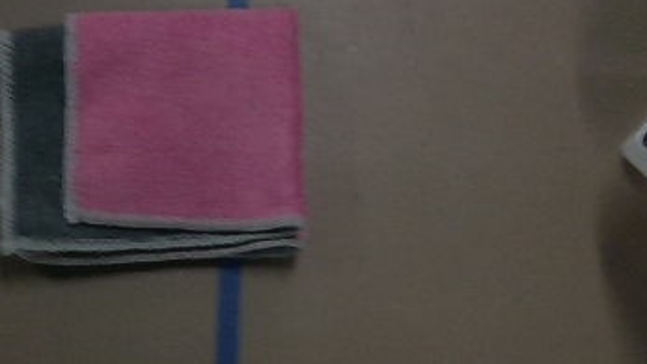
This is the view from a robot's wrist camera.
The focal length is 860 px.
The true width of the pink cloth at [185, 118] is ten centimetres.
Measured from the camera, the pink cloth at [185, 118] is thirty-nine centimetres away.
